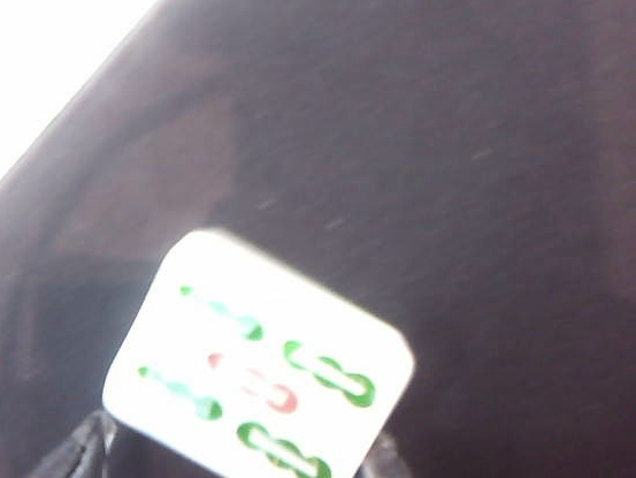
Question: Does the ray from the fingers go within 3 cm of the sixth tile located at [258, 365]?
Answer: Yes.

